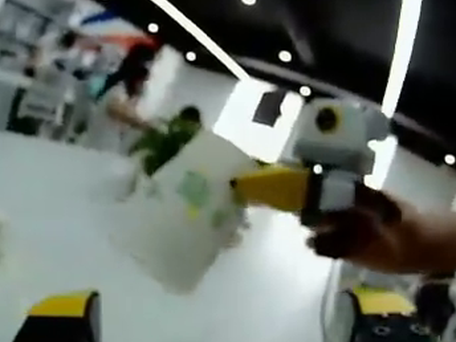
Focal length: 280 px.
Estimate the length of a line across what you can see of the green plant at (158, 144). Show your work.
Actual size: about 19.2 cm
Edge pixels: (141, 160), (187, 121)
Apparent size = sqrt((187 - 141)^2 + (160 - 121)^2) = 60 px
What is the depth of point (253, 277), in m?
0.73
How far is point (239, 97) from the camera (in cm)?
612.6
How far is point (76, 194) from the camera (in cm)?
71.2
